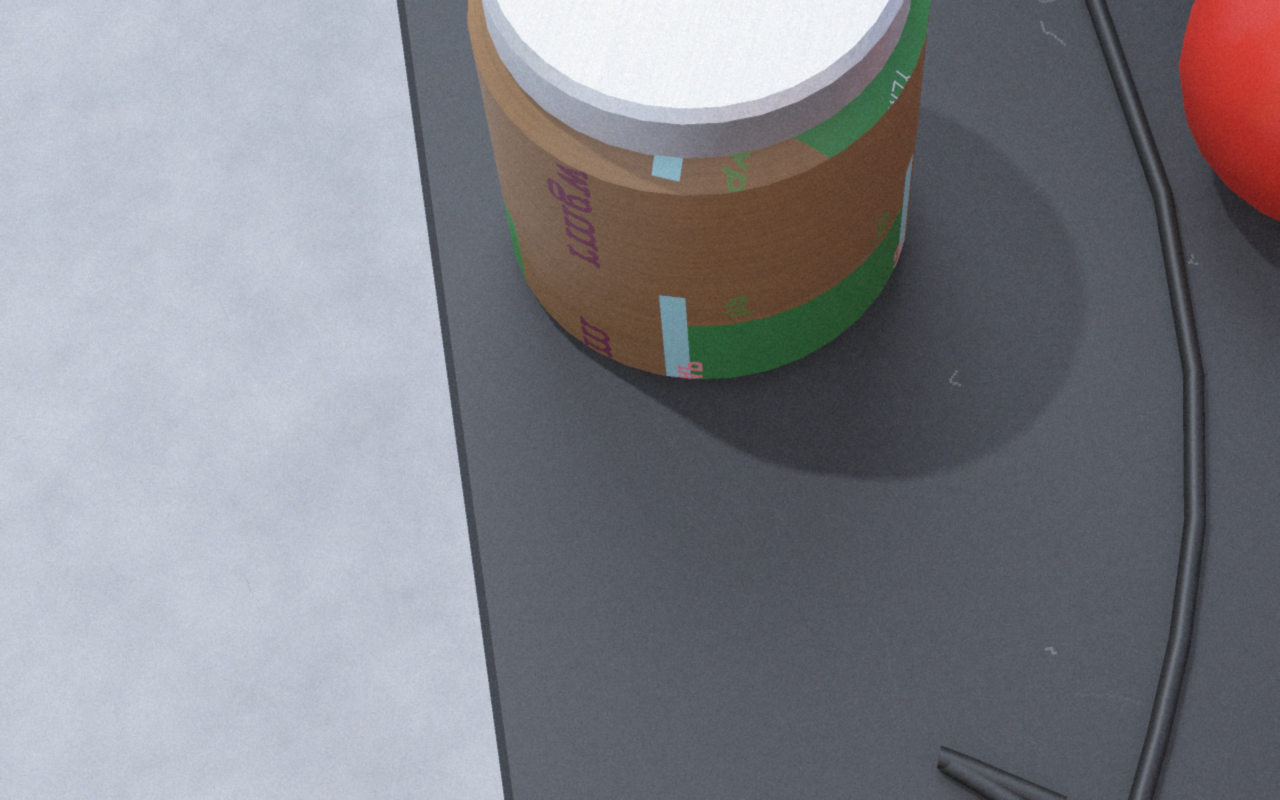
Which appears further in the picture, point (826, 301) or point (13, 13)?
point (13, 13)

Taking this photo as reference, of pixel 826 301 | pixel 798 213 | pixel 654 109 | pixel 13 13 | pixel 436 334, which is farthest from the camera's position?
pixel 13 13

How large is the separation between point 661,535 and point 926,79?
124 mm

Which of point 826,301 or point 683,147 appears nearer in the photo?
point 683,147

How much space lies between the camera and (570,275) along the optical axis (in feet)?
1.508

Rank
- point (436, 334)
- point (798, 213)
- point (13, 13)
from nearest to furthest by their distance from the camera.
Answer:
point (798, 213) < point (436, 334) < point (13, 13)

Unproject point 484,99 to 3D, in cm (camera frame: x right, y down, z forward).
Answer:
(-3.0, -5.7, 43.9)

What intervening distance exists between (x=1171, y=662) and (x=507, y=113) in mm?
167

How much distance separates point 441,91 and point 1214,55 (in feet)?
0.561

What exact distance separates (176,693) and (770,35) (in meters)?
0.970

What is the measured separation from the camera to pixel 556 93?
406 millimetres

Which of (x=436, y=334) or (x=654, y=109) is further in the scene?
(x=436, y=334)

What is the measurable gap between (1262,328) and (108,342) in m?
1.025

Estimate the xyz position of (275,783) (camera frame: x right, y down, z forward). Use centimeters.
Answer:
(-20.2, 21.2, 127.6)

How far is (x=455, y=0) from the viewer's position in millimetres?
532

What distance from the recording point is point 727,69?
40.1 centimetres

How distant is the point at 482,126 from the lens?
0.517m

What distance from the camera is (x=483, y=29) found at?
1.404 feet

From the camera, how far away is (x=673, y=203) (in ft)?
1.366

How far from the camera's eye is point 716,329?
1.509 feet

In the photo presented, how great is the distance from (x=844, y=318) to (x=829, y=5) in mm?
90

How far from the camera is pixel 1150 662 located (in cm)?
45.4

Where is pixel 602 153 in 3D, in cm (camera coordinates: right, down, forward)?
(-0.7, -4.4, 41.4)
